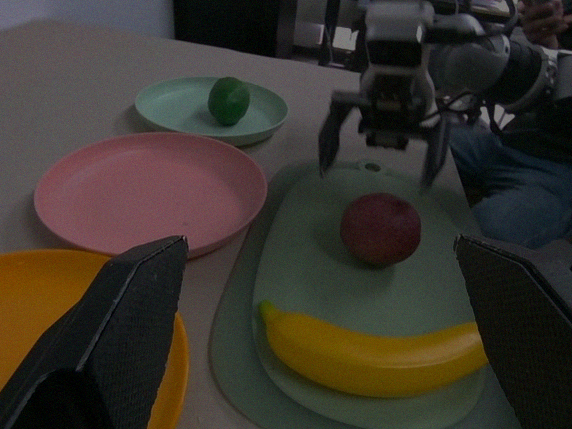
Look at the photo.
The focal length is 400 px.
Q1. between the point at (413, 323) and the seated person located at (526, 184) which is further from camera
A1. The seated person located at (526, 184)

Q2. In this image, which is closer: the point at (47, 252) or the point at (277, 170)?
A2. The point at (47, 252)

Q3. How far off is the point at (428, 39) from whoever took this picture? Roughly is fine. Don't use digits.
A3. Two hundred eighty-six millimetres

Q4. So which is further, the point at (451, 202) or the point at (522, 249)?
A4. The point at (451, 202)

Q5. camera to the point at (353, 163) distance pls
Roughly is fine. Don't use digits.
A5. Four hundred fifty-eight millimetres

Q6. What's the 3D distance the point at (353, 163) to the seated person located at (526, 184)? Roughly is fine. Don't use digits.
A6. Six hundred twenty-one millimetres

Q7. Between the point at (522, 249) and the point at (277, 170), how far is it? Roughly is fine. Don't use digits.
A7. Three hundred sixty millimetres

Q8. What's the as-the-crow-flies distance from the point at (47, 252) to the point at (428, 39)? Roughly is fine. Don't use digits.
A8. Three hundred sixteen millimetres

